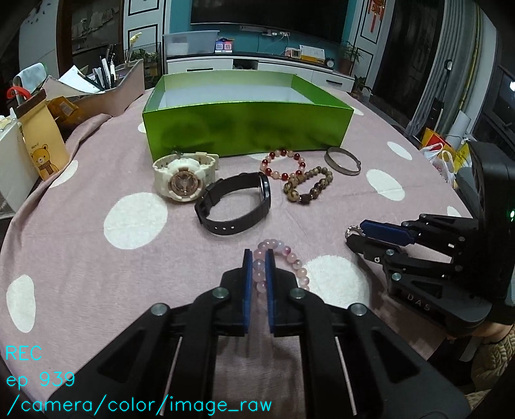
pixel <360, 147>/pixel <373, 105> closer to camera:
pixel <360, 147>
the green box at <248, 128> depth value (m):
0.219
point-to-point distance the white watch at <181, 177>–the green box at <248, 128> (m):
0.100
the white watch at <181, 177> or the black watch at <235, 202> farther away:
black watch
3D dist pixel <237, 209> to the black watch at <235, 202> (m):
0.009
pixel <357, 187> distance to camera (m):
0.235
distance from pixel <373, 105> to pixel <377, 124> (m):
2.630
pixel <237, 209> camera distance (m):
0.189
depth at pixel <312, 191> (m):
0.207
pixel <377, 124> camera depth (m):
0.436
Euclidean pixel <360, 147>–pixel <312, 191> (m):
0.192
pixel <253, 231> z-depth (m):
0.174
